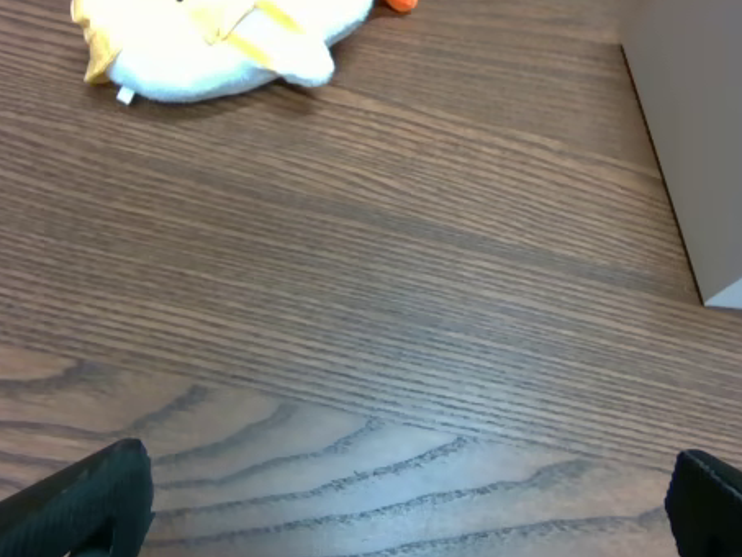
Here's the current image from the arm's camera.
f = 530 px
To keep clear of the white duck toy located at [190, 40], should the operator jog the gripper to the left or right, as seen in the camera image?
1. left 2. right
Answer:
2
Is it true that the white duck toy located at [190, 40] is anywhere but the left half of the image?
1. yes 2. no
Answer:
2
